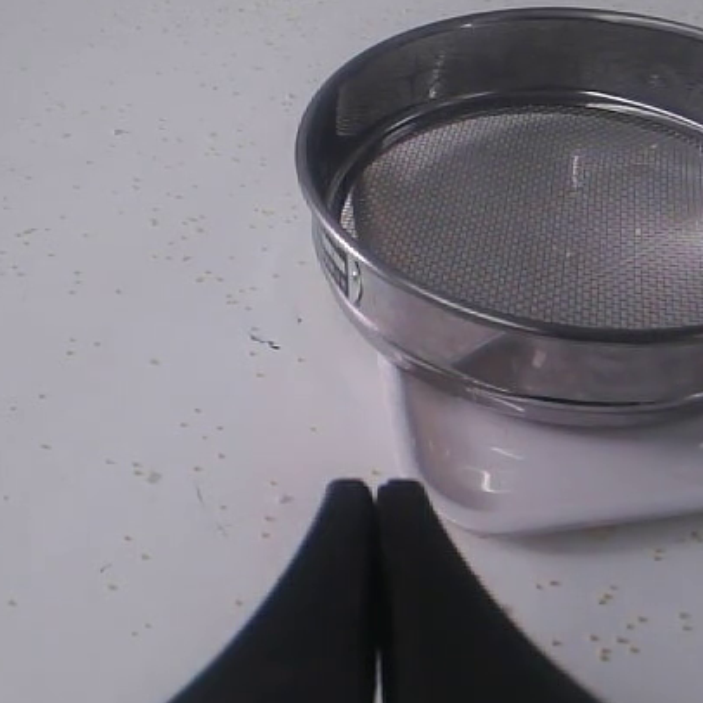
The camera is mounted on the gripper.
Prompt: Do the gripper's fingertips sit within 12 cm of the round steel sieve at column 593, row 215, measured in a straight line? Yes or no?
Response: no

Prompt: Would a 6 cm advance along the gripper axis move the fingertips beyond the level of the white tray at column 639, row 464? Yes or no?
Response: no

Prompt: Toward the white tray at column 639, row 464 in the image: is the round steel sieve at column 593, row 215 moved up or down?
Response: down

